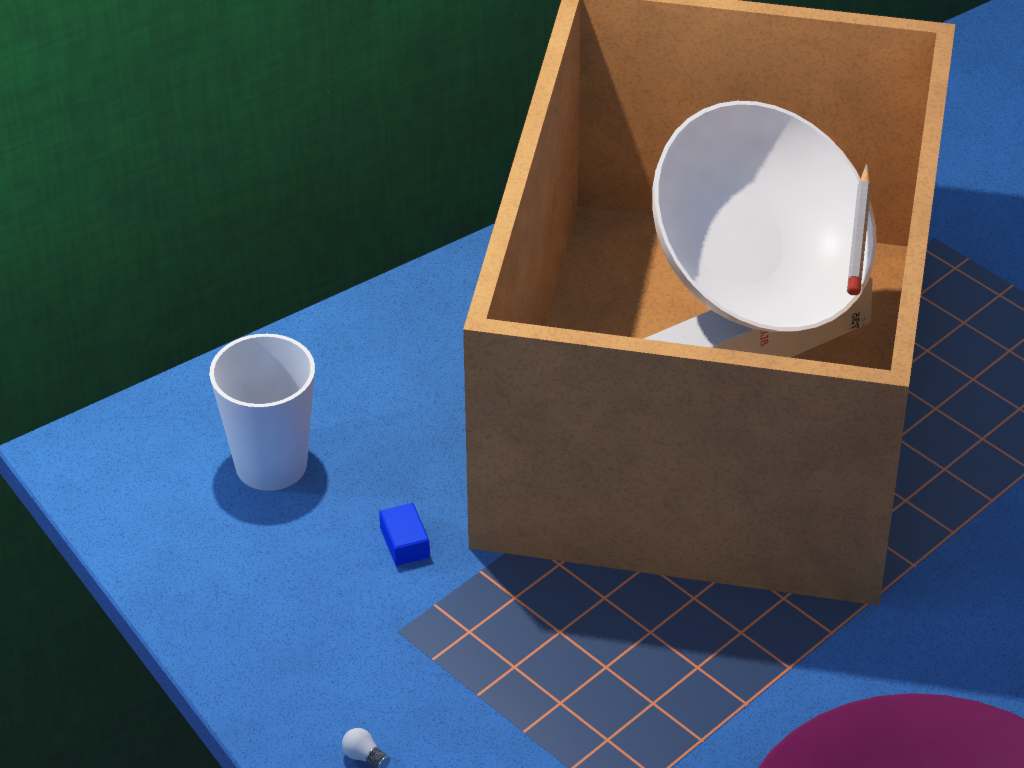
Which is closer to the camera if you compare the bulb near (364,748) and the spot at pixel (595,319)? bulb near (364,748)
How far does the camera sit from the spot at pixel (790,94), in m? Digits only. 2.16
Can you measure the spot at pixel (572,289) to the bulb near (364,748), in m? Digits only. 0.50
